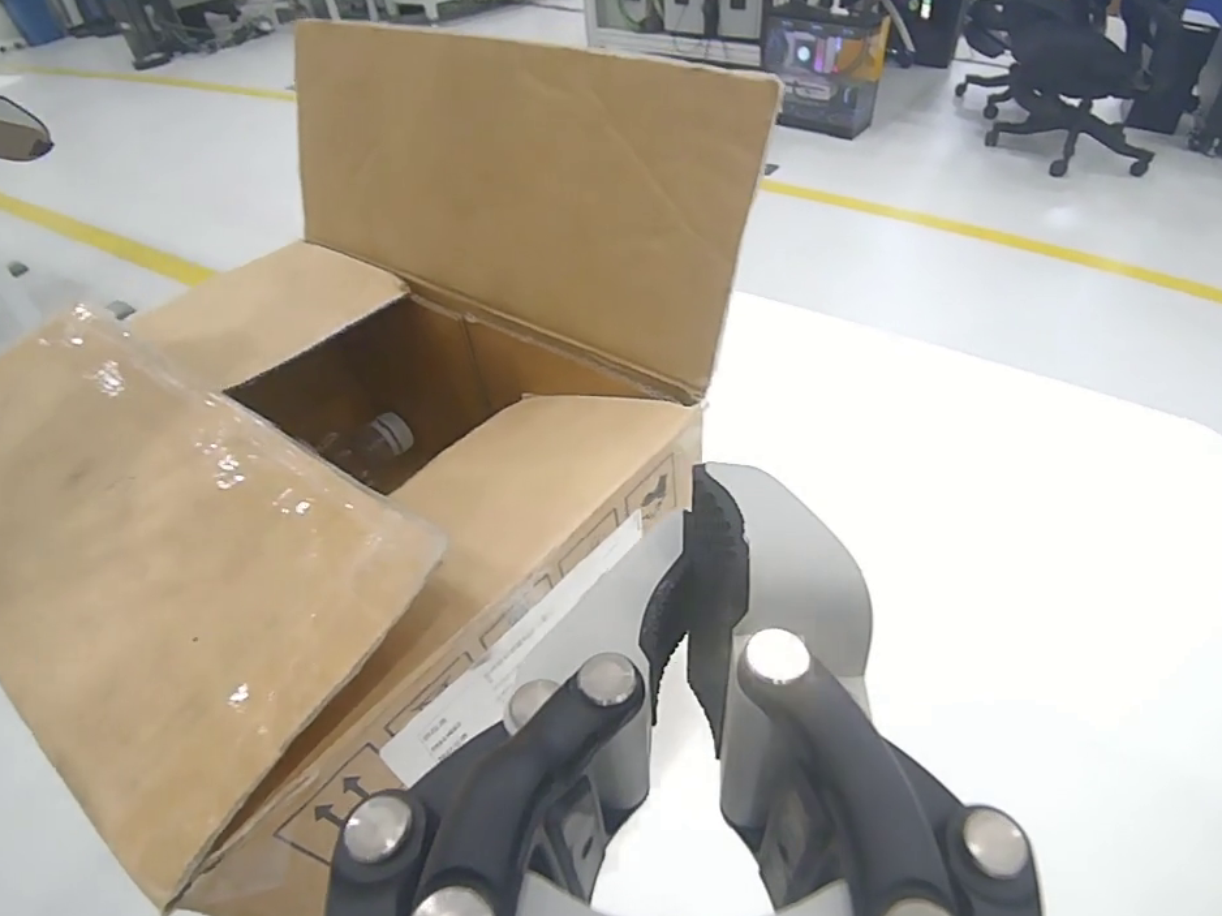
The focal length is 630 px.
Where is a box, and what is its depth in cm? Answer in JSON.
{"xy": [210, 626], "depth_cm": 19.0}
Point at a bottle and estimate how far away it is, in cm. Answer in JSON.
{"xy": [373, 444], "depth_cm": 43.3}
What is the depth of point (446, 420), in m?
0.422
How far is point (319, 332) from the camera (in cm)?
31.2
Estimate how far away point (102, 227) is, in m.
2.174
